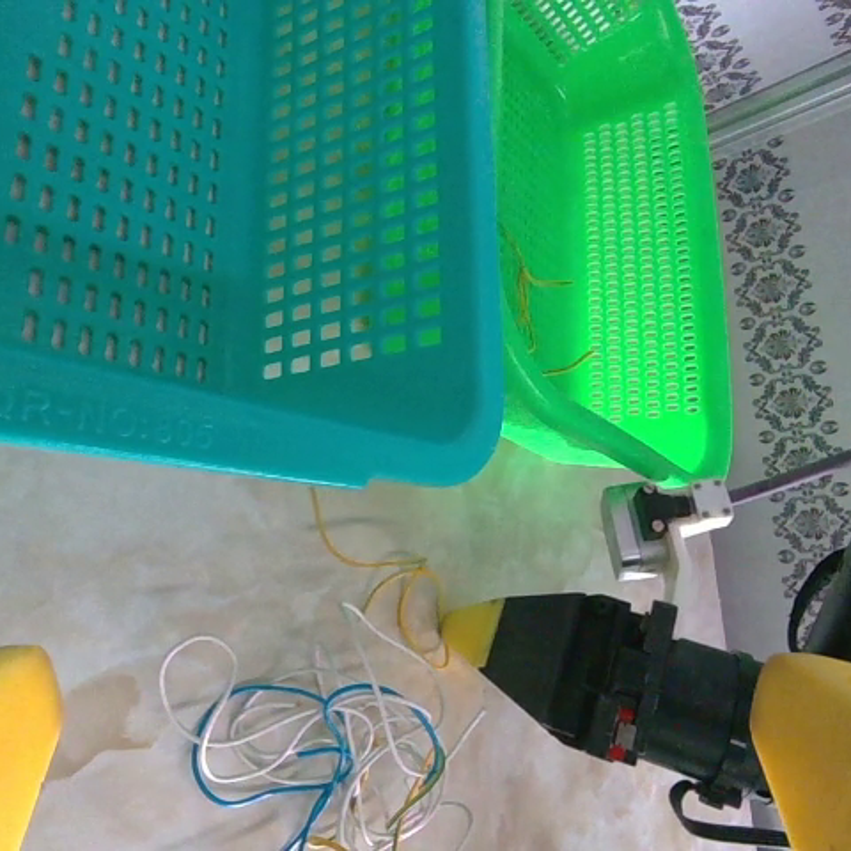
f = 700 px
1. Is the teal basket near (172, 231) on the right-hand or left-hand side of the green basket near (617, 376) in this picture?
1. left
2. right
1.
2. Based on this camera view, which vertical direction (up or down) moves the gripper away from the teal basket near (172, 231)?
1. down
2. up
1.
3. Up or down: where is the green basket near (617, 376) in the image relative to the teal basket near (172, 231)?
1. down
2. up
1.
